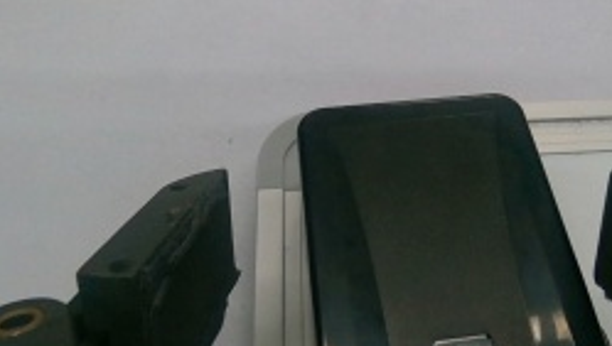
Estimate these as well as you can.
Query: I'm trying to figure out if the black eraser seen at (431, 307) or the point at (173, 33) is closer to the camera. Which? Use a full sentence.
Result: Of the black eraser seen at (431, 307) and the point at (173, 33), the shallower in depth is the black eraser seen at (431, 307).
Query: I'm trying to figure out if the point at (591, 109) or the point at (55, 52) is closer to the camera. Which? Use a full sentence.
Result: Of the point at (591, 109) and the point at (55, 52), the shallower in depth is the point at (591, 109).
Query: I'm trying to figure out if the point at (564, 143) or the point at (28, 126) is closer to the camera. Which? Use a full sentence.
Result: Of the point at (564, 143) and the point at (28, 126), the shallower in depth is the point at (564, 143).
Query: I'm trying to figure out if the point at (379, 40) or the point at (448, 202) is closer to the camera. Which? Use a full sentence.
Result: Of the point at (379, 40) and the point at (448, 202), the shallower in depth is the point at (448, 202).
